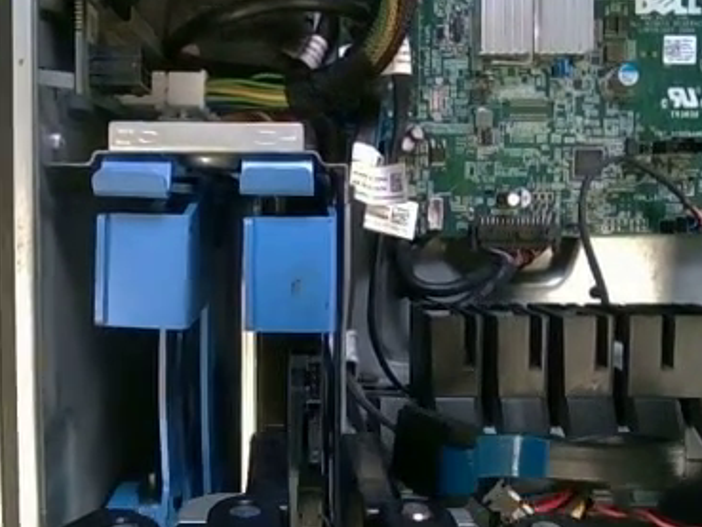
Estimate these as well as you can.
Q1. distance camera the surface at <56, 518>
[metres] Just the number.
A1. 0.170

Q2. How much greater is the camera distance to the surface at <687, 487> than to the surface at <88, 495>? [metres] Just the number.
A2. 0.037

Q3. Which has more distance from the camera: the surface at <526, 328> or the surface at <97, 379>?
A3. surface at <526, 328>

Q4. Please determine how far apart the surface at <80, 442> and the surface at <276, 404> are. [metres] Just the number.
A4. 0.054

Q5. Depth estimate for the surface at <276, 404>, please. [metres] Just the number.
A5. 0.183

